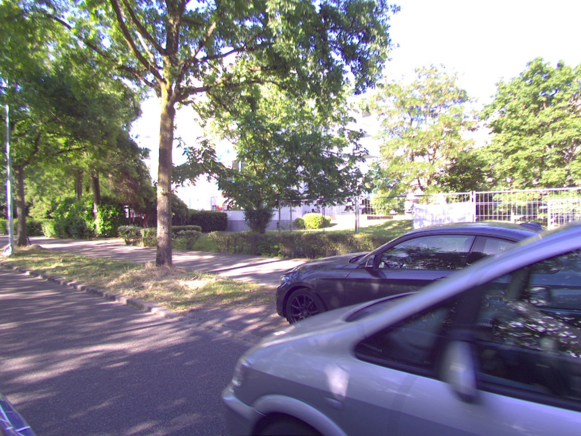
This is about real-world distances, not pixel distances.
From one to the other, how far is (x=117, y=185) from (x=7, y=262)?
43.0 feet

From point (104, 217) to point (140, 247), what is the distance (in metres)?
6.81

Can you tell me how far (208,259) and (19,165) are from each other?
11022 millimetres

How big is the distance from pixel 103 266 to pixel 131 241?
9620mm

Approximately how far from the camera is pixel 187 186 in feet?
66.6

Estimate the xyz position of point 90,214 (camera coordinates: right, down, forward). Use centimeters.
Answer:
(-1363, -20, 2436)

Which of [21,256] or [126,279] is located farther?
[21,256]

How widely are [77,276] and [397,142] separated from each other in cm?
2195

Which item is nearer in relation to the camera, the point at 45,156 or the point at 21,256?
the point at 21,256

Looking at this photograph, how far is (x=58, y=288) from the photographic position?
8.55 meters

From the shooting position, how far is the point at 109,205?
80.6 feet

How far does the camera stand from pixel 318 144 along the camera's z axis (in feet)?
52.4

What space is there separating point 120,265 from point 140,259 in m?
2.44

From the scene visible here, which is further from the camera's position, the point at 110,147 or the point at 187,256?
the point at 110,147

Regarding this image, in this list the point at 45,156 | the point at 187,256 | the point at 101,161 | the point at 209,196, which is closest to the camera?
the point at 187,256

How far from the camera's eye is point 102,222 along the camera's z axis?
78.3 feet

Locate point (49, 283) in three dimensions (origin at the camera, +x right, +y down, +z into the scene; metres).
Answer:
(-6.37, 1.68, 9.42)

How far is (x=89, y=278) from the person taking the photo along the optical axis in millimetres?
9229

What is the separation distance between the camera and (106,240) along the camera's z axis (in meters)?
23.8

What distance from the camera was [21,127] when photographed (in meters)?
16.4

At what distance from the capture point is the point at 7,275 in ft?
35.0

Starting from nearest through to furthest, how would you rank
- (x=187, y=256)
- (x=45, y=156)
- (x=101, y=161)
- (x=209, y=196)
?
(x=187, y=256), (x=45, y=156), (x=101, y=161), (x=209, y=196)

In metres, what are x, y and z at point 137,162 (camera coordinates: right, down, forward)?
(-10.56, -3.72, 24.68)
